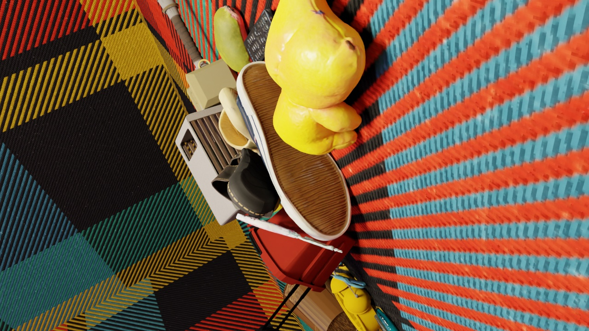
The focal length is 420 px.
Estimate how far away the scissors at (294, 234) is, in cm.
58.7
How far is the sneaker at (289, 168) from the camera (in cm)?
67.0
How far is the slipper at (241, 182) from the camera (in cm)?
71.2
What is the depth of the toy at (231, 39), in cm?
72.4
